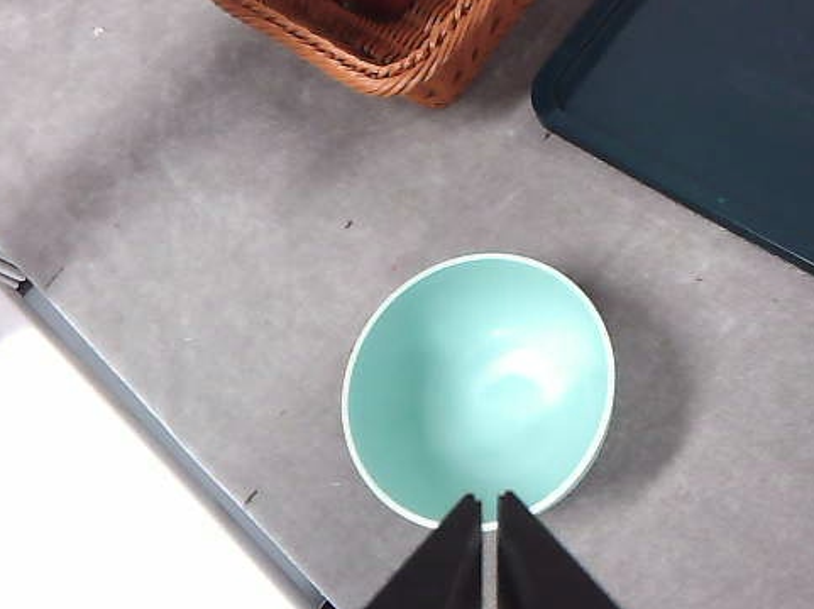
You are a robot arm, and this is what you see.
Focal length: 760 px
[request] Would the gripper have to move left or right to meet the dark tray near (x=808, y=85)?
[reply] right
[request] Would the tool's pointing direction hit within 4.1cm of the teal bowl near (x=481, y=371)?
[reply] no
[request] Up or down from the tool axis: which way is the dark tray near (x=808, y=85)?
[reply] up
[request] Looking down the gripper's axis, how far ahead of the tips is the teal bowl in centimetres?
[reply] about 23.5cm
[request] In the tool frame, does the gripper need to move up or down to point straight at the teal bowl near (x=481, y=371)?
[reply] down
